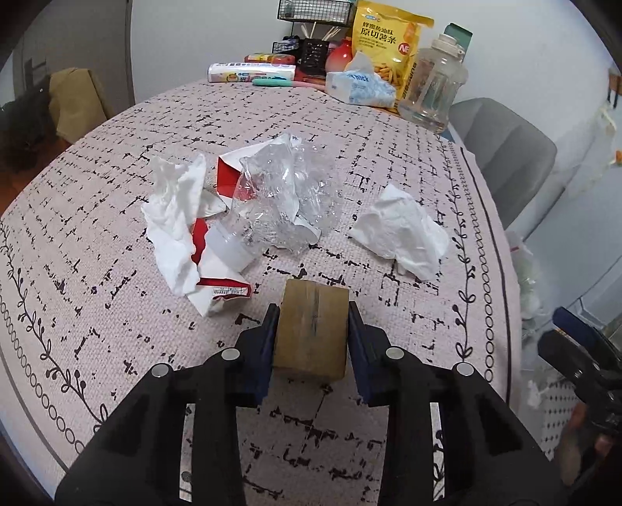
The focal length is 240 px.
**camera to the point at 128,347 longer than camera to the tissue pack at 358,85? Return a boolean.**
false

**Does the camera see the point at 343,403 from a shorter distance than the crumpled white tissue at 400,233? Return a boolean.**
true

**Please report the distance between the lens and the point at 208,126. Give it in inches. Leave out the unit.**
10.4

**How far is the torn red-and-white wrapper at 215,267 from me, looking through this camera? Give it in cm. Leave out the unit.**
13.4

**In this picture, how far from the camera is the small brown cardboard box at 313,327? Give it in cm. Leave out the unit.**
10.3

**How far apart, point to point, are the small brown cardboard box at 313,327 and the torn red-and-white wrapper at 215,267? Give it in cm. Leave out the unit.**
6.9

